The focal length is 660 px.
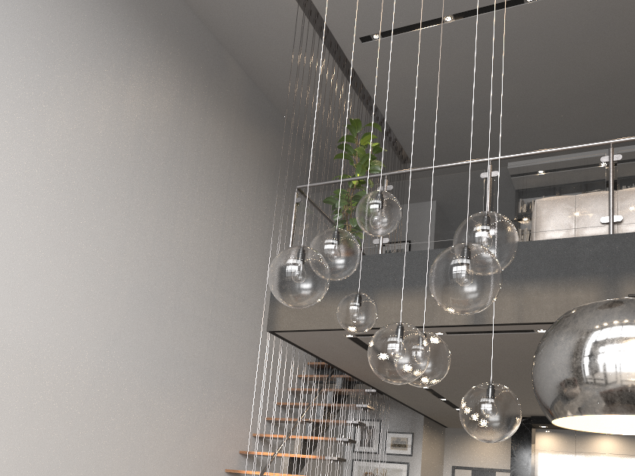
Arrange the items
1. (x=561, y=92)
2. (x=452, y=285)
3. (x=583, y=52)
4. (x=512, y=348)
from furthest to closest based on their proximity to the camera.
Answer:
(x=561, y=92) > (x=583, y=52) > (x=512, y=348) > (x=452, y=285)

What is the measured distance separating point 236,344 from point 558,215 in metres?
3.70

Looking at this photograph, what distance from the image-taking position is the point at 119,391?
5.43 meters

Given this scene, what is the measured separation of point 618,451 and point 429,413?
241cm

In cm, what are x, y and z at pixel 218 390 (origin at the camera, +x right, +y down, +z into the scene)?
(-104, 158, 674)

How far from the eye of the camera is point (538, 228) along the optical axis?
192 inches

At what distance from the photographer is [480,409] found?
8.09ft

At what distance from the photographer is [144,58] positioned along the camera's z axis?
6282 mm

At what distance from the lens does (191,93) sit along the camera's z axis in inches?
272

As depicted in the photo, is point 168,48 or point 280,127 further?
point 280,127

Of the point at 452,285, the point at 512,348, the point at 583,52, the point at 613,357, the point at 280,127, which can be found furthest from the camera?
the point at 280,127

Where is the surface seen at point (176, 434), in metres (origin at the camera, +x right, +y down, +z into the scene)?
(-1.34, 1.84, 6.04)

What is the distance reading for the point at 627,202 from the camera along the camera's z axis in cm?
469

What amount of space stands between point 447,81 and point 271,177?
2.27 metres

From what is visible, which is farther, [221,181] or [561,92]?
[561,92]

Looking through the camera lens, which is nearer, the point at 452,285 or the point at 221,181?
the point at 452,285

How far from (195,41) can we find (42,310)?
3428 mm

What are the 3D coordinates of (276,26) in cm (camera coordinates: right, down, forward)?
(-42, -210, 719)

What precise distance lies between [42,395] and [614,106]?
6.77 meters

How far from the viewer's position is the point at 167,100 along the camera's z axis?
653 centimetres

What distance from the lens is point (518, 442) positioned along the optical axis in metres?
8.35

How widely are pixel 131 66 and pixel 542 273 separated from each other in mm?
3907

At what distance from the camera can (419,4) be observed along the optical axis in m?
6.74
